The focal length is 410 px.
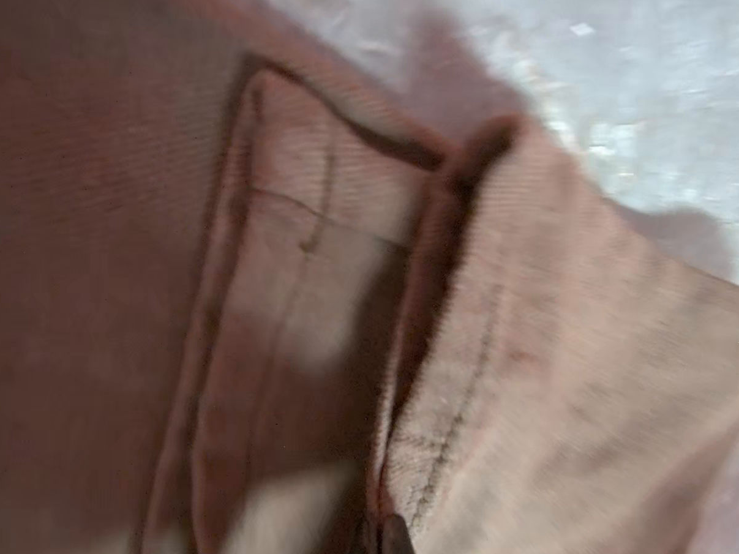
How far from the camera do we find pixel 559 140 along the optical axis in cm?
13.7

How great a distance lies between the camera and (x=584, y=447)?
139 millimetres

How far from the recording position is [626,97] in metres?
0.151

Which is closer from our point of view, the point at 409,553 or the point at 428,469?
the point at 409,553

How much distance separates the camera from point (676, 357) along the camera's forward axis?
5.99 inches

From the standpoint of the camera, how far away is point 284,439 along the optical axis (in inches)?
3.79

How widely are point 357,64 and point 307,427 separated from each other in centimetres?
8.1

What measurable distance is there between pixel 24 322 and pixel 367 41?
0.086m

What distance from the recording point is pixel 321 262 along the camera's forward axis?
0.092 m

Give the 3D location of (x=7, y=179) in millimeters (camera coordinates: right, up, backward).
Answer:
(-56, 14, -66)

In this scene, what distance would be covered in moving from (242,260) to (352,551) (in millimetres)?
58

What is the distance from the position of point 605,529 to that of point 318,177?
0.165 metres

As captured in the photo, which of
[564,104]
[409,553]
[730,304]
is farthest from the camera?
[730,304]

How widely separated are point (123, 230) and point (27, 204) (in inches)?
0.53

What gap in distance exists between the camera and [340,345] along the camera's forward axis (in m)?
0.099

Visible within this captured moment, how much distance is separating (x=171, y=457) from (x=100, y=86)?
0.066m

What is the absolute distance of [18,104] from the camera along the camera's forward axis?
0.214ft

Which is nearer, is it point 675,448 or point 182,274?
point 182,274

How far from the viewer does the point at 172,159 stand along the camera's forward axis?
0.252ft

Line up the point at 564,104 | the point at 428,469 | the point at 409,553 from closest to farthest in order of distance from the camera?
the point at 409,553 → the point at 428,469 → the point at 564,104

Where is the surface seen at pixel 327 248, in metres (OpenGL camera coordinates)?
(-0.009, 0.006, -0.091)

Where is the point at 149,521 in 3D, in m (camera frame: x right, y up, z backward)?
(-0.046, -0.049, -0.085)

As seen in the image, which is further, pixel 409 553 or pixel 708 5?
pixel 708 5
